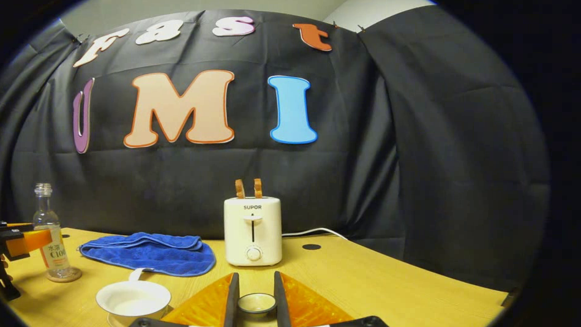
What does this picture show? A fisheye view from a gripper shows a light wooden table with several household items on it, in front of a dark curtain decorated with large letters.
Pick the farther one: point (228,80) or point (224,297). Point (228,80).
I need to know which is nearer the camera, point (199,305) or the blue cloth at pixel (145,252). Point (199,305) is in front.
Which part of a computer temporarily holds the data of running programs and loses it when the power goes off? RAM
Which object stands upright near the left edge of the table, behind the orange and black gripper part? It is a clear bottle with a label.
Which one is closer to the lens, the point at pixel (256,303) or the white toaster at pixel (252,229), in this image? Looks like the point at pixel (256,303).
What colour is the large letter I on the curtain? The letter I is light blue.
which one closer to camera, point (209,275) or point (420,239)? Closer: point (209,275)
